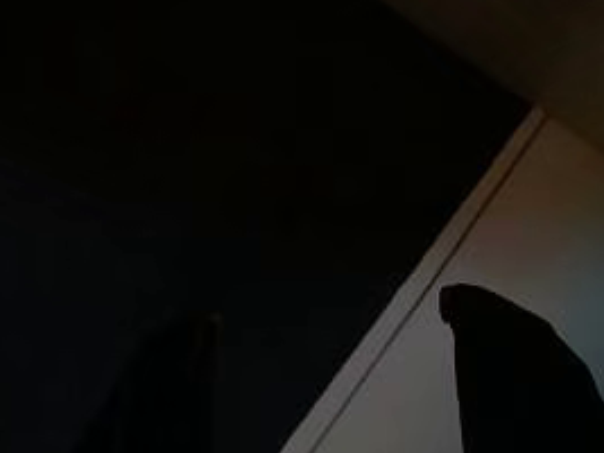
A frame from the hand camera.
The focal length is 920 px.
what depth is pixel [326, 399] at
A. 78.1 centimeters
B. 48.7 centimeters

A

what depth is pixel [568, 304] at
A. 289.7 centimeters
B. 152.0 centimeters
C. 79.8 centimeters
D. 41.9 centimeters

C

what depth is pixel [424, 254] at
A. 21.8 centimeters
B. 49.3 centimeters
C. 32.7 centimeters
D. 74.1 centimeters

D

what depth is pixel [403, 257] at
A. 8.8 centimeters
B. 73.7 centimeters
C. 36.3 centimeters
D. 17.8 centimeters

B

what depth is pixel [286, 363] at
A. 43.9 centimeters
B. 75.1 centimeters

B

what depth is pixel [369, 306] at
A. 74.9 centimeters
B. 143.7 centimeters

A

